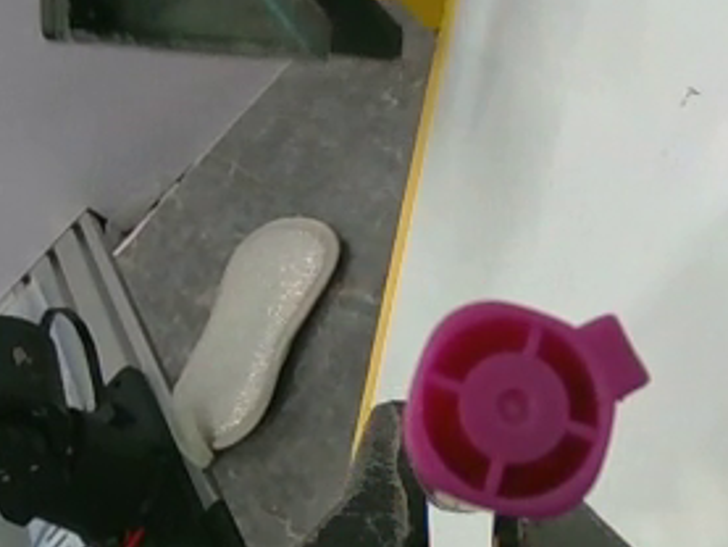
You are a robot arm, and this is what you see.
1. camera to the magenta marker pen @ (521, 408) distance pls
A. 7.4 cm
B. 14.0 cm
A
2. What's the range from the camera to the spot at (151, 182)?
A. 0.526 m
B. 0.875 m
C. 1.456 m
B
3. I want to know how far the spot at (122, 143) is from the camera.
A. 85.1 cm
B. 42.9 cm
A
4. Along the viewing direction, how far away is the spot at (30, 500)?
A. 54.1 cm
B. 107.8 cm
A
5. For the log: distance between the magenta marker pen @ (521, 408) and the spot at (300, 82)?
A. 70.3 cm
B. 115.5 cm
A
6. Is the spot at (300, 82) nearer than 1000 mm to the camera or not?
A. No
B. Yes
B
